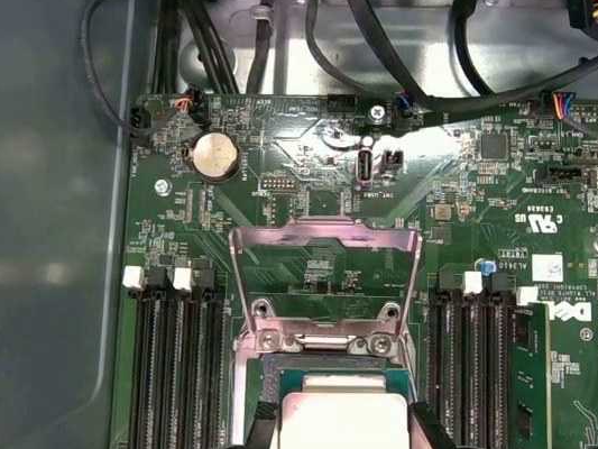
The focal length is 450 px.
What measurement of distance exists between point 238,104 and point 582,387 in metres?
0.192

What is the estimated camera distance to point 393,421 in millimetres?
136

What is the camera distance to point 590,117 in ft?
0.626

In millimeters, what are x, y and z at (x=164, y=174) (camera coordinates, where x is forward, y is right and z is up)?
(202, -60, 22)

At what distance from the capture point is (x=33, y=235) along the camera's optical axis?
14.4 cm

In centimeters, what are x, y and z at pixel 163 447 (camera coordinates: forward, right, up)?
(18.5, -5.7, -9.3)

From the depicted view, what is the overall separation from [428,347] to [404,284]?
0.028 m

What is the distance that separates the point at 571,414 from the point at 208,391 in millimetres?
152

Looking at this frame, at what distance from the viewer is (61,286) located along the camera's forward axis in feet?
0.524

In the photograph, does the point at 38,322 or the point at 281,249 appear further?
the point at 281,249

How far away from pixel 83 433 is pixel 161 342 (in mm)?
44

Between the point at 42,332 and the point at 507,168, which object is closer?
the point at 42,332

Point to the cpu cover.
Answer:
[324, 236]

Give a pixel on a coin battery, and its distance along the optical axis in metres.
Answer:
[213,157], 0.195 metres

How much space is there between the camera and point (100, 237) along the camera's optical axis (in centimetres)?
18.6

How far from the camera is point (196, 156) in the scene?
197mm

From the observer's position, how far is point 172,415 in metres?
0.187

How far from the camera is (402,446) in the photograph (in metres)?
0.133
